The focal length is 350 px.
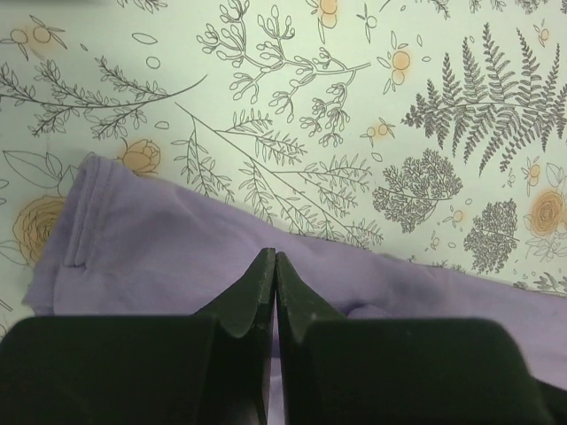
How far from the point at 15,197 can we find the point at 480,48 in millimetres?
292

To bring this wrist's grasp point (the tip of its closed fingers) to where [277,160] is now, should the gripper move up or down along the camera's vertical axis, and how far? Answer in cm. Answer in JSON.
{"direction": "up", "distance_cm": 5.0}

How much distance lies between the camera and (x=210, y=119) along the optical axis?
18.7cm

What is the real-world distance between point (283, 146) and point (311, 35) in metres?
0.063

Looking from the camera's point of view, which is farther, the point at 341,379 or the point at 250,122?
the point at 250,122

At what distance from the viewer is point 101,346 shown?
31 millimetres

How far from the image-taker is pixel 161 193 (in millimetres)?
170

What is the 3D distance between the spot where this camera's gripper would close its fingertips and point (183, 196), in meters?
0.063

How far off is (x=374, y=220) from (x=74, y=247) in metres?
0.177

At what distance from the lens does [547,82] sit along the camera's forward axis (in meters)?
0.259

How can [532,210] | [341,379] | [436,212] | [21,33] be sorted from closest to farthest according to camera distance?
[341,379] → [21,33] → [436,212] → [532,210]

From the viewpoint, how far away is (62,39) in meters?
0.158

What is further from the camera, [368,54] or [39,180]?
[368,54]

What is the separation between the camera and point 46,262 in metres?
0.165

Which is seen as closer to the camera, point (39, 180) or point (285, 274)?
point (285, 274)

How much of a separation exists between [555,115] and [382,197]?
6.52 inches

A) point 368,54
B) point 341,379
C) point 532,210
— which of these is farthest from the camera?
point 532,210

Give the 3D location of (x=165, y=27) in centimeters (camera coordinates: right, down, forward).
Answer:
(-5.5, -9.3, 17.0)

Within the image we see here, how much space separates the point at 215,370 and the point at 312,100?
18.8cm

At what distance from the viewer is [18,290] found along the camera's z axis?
0.573 feet

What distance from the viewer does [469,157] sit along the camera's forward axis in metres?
0.250

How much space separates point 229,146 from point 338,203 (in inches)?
3.10

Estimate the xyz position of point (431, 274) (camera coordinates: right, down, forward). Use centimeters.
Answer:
(11.2, 4.3, 24.9)

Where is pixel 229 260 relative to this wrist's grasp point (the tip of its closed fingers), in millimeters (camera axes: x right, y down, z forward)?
(-25, 8, 50)

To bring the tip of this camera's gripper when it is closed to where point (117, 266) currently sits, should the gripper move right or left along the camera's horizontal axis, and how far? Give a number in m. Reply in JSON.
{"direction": "left", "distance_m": 0.077}

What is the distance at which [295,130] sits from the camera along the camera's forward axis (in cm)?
20.3

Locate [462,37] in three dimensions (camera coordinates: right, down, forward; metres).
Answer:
(0.123, -0.117, 0.226)
